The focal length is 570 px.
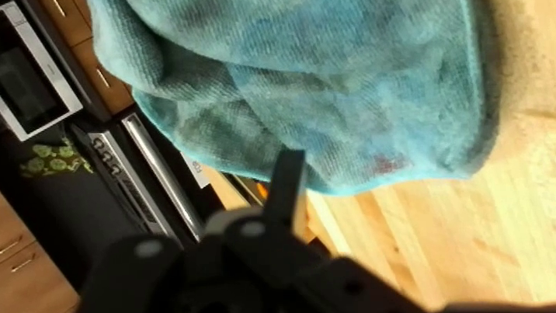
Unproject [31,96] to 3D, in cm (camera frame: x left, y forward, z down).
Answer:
(109.0, 272.3, -27.6)

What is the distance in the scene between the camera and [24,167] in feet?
9.938

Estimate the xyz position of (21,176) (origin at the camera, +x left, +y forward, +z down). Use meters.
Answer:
(1.240, 3.021, 0.089)

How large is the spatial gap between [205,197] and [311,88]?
2557 millimetres

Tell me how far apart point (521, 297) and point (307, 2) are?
0.557 ft

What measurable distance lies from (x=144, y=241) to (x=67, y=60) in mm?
2622

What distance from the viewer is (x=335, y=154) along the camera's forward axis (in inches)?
11.26

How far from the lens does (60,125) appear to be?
2.967 m

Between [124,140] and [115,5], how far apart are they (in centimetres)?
243.3

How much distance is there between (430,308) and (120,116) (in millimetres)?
2405

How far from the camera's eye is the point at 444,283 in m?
0.326

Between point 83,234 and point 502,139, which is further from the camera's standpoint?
point 83,234

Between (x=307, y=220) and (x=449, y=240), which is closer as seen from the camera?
(x=449, y=240)

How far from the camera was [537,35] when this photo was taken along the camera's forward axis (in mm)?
162

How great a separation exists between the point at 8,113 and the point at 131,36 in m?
2.634

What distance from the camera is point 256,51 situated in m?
0.242

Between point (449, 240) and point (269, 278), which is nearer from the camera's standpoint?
point (269, 278)

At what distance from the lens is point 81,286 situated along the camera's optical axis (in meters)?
3.128

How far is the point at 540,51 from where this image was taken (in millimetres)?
165

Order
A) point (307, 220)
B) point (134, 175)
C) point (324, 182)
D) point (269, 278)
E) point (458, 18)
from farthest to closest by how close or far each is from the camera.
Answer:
1. point (134, 175)
2. point (307, 220)
3. point (324, 182)
4. point (458, 18)
5. point (269, 278)

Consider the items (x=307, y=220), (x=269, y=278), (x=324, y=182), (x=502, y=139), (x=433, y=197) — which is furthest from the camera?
(x=307, y=220)

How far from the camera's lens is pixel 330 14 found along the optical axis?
22.0cm

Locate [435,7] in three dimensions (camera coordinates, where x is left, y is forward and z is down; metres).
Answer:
(-0.053, 0.185, -0.050)
